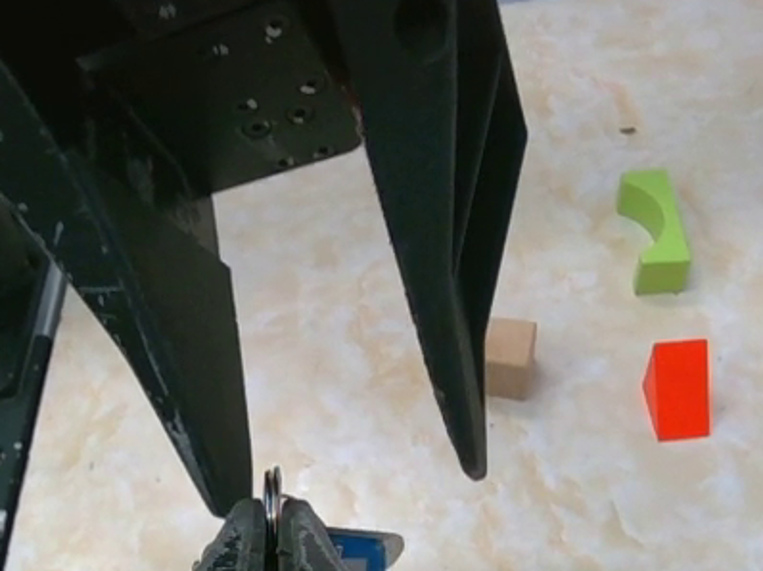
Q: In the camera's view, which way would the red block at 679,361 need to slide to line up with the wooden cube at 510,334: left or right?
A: Left.
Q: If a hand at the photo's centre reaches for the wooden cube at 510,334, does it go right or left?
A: Right.
